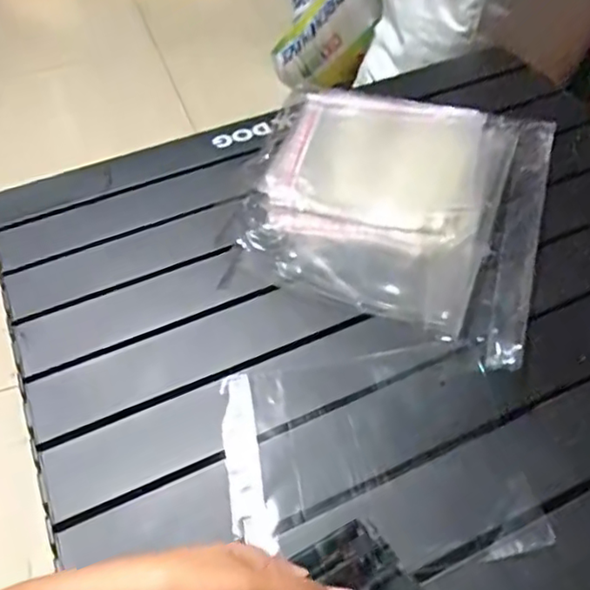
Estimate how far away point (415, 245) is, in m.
0.520
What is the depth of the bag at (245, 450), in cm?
38.7
